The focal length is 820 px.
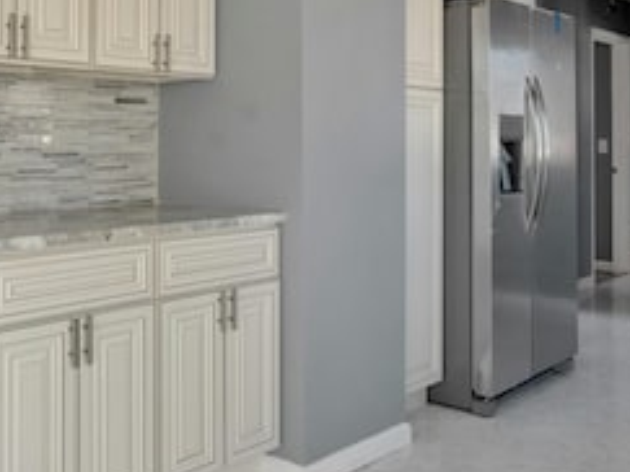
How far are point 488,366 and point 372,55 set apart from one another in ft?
4.83

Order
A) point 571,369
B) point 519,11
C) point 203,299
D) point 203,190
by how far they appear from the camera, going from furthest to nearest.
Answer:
point 571,369 → point 519,11 → point 203,190 → point 203,299

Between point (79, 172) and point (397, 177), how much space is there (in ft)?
4.04

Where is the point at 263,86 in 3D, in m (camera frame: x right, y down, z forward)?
(-0.19, -0.53, 2.85)

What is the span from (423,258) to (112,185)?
4.50 feet

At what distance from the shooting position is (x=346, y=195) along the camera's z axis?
2.99 m

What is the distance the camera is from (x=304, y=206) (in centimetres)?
279

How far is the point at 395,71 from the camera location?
3.22m

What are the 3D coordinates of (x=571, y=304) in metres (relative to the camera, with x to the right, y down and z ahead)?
(1.24, 0.32, 4.35)

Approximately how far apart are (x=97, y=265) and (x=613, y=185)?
6577 mm

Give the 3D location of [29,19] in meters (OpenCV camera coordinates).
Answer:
(-0.86, -0.65, 2.32)

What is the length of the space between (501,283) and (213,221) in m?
1.64

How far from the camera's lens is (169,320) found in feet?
8.04

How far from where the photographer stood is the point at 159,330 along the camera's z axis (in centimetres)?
242

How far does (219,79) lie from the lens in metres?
2.98

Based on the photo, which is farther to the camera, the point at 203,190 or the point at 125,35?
the point at 203,190

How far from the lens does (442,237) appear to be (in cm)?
372

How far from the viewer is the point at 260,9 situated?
112 inches

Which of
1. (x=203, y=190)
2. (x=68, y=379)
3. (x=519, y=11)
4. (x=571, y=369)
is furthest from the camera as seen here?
(x=571, y=369)

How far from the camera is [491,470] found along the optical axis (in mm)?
3119

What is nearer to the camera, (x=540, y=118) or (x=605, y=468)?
(x=605, y=468)

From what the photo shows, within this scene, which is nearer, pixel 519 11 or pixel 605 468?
pixel 605 468

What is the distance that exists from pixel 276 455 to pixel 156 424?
626mm
